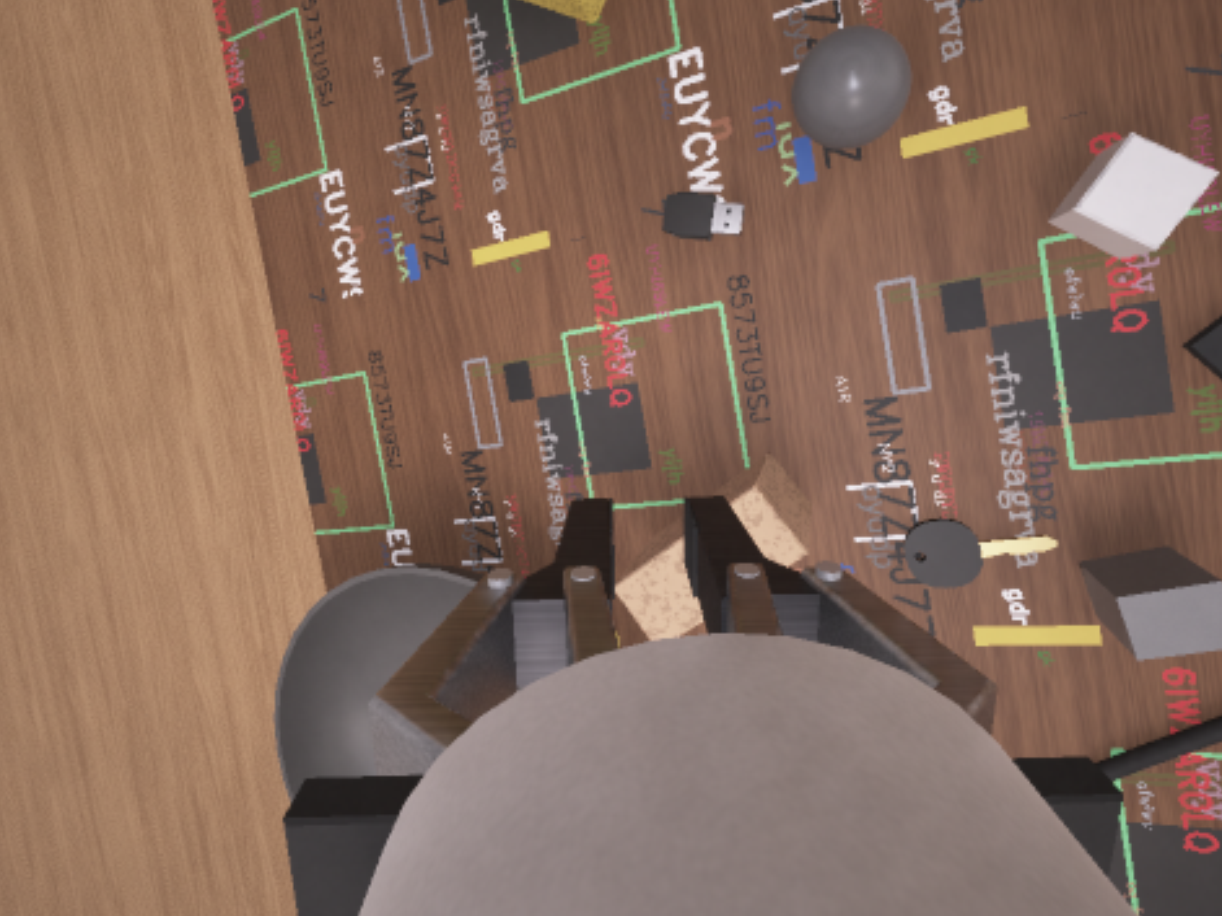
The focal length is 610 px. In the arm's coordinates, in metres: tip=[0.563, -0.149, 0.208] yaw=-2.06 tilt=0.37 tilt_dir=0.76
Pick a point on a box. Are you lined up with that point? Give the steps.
Box: pixel (665, 574)
Going straight down, the gripper lands at: (722, 445)
Gap right in the picture ≈ -0.011 m
Gap up in the picture ≈ -0.035 m
Picture right, in the arm's axes = (cos(yaw), sin(yaw)) = (cos(-2.06), sin(-2.06)) = (-0.470, -0.883)
Picture up, in the arm's axes = (-sin(yaw), cos(yaw)) = (0.883, -0.470)
Move = gap right × picture right + gap up × picture up = -0.011 × (-0.470, -0.883) + (-0.035) × (0.883, -0.470) = (-0.026, 0.026) m
New position = tip + move = (0.563, -0.149) + (-0.026, 0.026) = (0.537, -0.123) m
Distance to move = √((-0.026)² + 0.026²) = 0.037 m
Lined up (within 0.02 m)? 0.037 ≥ 0.02, so no
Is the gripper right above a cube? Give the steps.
Cube: pixel (1132, 198)
Going straight down, the gripper lands at: (722, 445)
Gap right in the picture ≈ 0.131 m
Gap up in the picture ≈ 0.089 m
Picture right, in the arm's axes = (cos(yaw), sin(yaw)) = (cos(-2.06), sin(-2.06)) = (-0.470, -0.883)
Picture up, in the arm's axes = (-sin(yaw), cos(yaw)) = (0.883, -0.470)
Move = gap right × picture right + gap up × picture up = 0.131 × (-0.470, -0.883) + 0.089 × (0.883, -0.470) = (0.017, -0.158) m
New position = tip + move = (0.563, -0.149) + (0.017, -0.158) = (0.580, -0.307) m
Distance to move = √(0.017² + (-0.158)²) = 0.159 m
Lined up (within 0.02 m)? 0.159 ≥ 0.02, so no
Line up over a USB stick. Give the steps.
USB stick: pixel (701, 216)
Going straight down, the gripper lands at: (722, 445)
Gap right in the picture ≈ -0.007 m
Gap up in the picture ≈ 0.096 m
Picture right, in the arm's axes = (cos(yaw), sin(yaw)) = (cos(-2.06), sin(-2.06)) = (-0.470, -0.883)
Picture up, in the arm's axes = (-sin(yaw), cos(yaw)) = (0.883, -0.470)
Move = gap right × picture right + gap up × picture up = -0.007 × (-0.470, -0.883) + 0.096 × (0.883, -0.470) = (0.088, -0.039) m
New position = tip + move = (0.563, -0.149) + (0.088, -0.039) = (0.651, -0.188) m
Distance to move = √(0.088² + (-0.039)²) = 0.096 m
Already lined up (within 0.02 m)? 0.096 ≥ 0.02, so no
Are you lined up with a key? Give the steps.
Key: pixel (958, 551)
Going straight down, the gripper lands at: (722, 445)
Gap right in the picture ≈ 0.092 m
Gap up in the picture ≈ -0.036 m
Picture right, in the arm's axes = (cos(yaw), sin(yaw)) = (cos(-2.06), sin(-2.06)) = (-0.470, -0.883)
Picture up, in the arm's axes = (-sin(yaw), cos(yaw)) = (0.883, -0.470)
Move = gap right × picture right + gap up × picture up = 0.092 × (-0.470, -0.883) + (-0.036) × (0.883, -0.470) = (-0.075, -0.064) m
New position = tip + move = (0.563, -0.149) + (-0.075, -0.064) = (0.488, -0.213) m
Distance to move = √((-0.075)² + (-0.064)²) = 0.099 m
Lined up (within 0.02 m)? 0.099 ≥ 0.02, so no
